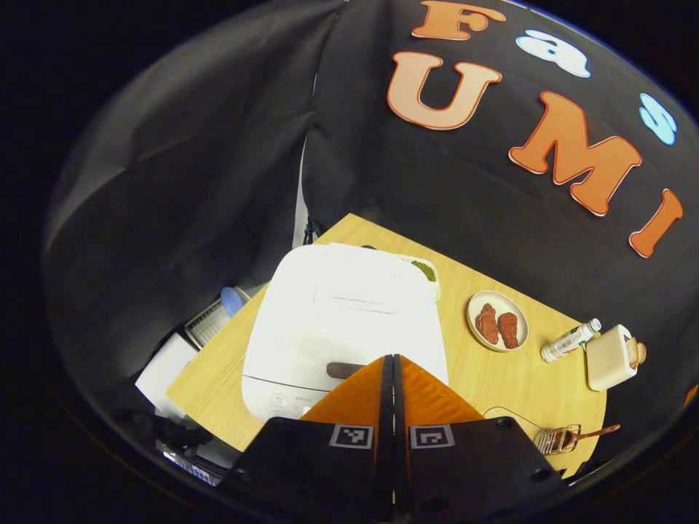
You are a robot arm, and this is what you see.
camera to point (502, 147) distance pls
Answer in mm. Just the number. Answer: 460
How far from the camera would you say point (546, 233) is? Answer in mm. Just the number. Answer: 506
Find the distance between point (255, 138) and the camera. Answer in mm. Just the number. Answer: 631
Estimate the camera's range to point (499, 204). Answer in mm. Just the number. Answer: 564
